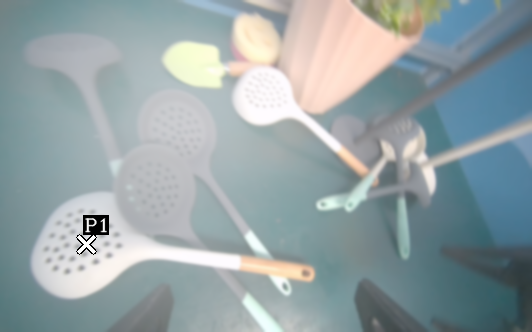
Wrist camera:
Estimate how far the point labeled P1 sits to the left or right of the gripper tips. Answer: Left: 18 cm.
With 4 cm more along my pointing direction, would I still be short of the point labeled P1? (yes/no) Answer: Yes.
